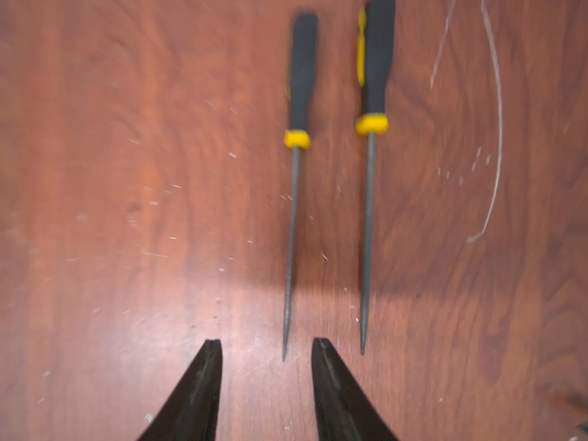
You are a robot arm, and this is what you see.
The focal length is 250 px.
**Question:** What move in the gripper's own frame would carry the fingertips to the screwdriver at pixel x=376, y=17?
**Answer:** right: 4.9 cm; up: 11.1 cm; forward: 7.9 cm

